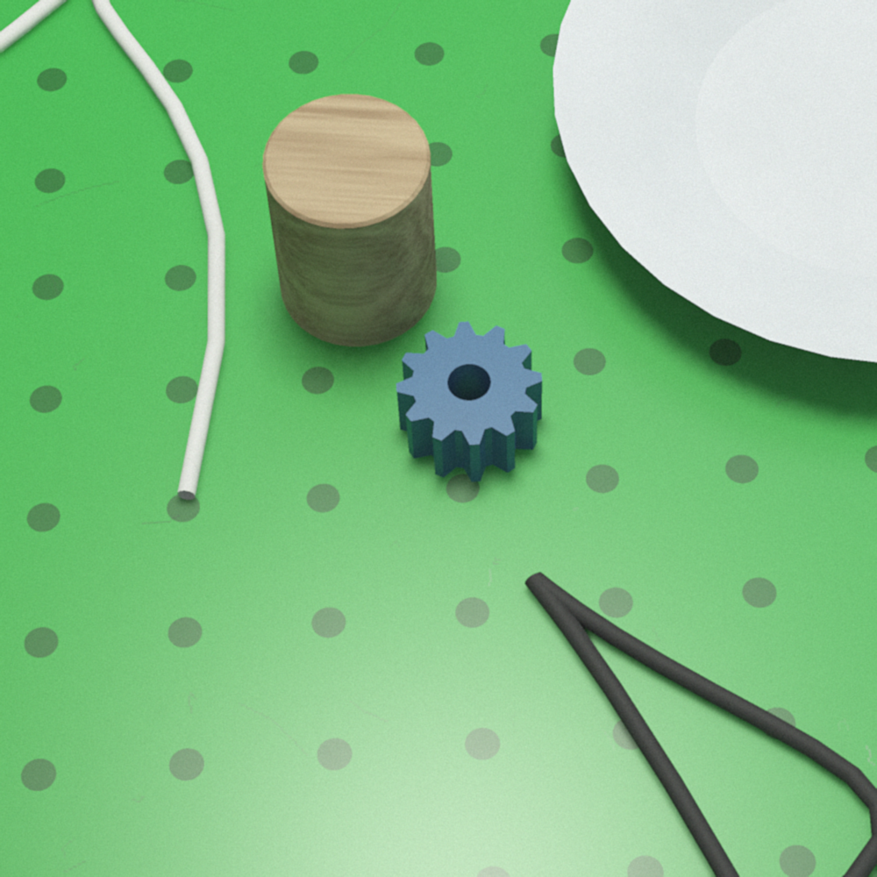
Q1. Please tell me the depth of the gear at 469,401 as seen from the camera. (Unit: cm) Roughly is fine. Use a full sentence.
A1. The distance between the lens and the gear at 469,401 is 62 cm.

Q2. What depth would a depth sensor at the camera report for pixel 828,89, in cm? Roughly is fine. Use a full sentence.
A2. Along the camera's viewing axis, pixel 828,89 is 68 cm out.

Q3. Give me the depth of pixel 538,723. (Unit: cm) Roughly is fine. Use a full sentence.
A3. In camera coordinates, pixel 538,723 has a depth of 59 cm.

Q4. Can you tell how far the cylinder at 352,218 is from the camera, in cm? Roughly is fine. Use a full sentence.
A4. The depth of the cylinder at 352,218 is 61 cm.

Q5. Tell me how far into the scene pixel 674,277 sits, measured from the camera. (Unit: cm) Roughly is fine. Use a full sentence.
A5. Pixel 674,277 appears at a camera distance of 63 cm.

Q6. What's the range from the camera to pixel 514,176, in cm? Roughly is fine. Use a full sentence.
A6. The depth at pixel 514,176 is 67 cm.

